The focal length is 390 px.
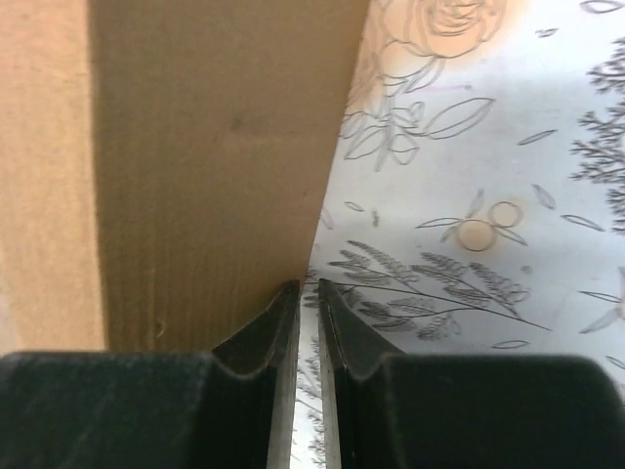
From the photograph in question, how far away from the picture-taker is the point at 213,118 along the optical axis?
80mm

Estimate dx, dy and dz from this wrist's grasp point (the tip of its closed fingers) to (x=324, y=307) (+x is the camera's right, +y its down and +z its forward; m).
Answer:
(0.005, 0.004, -0.019)

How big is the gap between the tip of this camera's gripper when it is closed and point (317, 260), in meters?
0.01

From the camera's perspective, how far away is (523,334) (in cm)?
12.2

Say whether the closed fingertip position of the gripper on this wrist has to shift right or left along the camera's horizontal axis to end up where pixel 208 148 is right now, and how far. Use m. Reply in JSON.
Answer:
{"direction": "left", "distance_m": 0.021}

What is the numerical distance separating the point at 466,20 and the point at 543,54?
0.89 inches

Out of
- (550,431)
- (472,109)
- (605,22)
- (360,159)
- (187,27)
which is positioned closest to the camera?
(550,431)

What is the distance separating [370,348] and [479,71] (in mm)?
83

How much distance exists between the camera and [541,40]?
9.9 cm

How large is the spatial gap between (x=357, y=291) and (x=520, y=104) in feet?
0.28

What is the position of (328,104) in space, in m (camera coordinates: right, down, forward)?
(0.005, -0.042, 0.120)

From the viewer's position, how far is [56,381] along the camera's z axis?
0.03m

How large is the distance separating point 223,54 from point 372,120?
65 mm

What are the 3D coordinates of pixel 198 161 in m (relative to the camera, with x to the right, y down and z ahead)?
(-0.024, -0.016, 0.082)

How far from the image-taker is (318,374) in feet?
0.58

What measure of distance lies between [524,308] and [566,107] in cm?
6.0

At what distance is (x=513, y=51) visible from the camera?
4.03 inches

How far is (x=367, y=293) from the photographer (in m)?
0.15

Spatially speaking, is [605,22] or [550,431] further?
[605,22]

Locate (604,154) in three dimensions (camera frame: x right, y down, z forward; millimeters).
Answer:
(76, -22, 98)

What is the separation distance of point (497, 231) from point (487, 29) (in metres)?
0.06

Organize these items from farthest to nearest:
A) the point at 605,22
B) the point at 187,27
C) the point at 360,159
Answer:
the point at 360,159, the point at 605,22, the point at 187,27

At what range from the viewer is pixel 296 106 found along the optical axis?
10.6 centimetres

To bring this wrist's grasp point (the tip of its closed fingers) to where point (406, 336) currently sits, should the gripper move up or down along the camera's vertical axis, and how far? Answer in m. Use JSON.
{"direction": "down", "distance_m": 0.018}

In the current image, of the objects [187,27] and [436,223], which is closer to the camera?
[187,27]

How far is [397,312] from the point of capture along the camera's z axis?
0.14m
